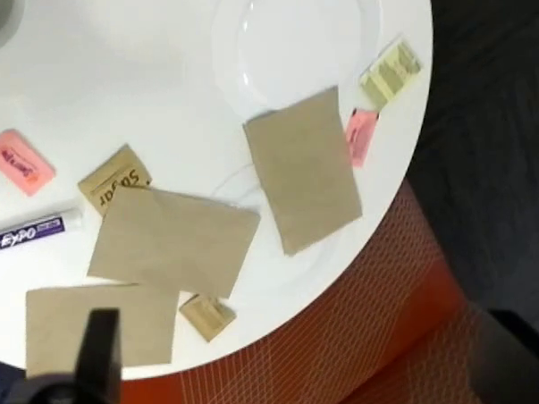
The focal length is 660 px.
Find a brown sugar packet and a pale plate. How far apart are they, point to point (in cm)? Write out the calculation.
Brown sugar packet: pixel (121, 172), depth ≈ 64.3 cm
Pale plate: pixel (296, 29), depth ≈ 63.1 cm
Gap in the image plane ≈ 21.7 cm
Depth gap = 64.3 - 63.1 = 1.2 cm
Straight-line distance = sqrt(gap in the image plane^2 + depth gap^2) = sqrt(21.7^2 + 1.2^2) = 21.7 cm
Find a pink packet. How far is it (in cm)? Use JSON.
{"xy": [10, 152], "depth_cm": 59.9}
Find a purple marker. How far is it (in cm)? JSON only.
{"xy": [49, 226], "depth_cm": 64.3}
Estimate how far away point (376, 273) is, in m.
1.064
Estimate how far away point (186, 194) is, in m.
0.678
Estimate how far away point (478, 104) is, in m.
1.508
